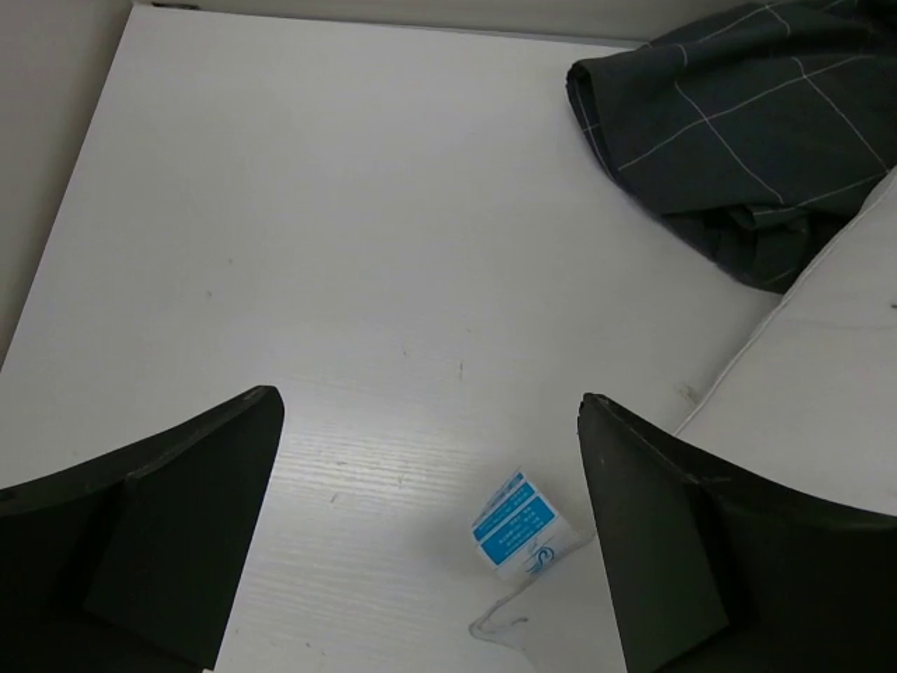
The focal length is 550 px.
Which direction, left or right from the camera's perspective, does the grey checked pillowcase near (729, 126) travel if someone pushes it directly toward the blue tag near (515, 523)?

left

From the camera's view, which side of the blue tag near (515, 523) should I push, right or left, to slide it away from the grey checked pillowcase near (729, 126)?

right

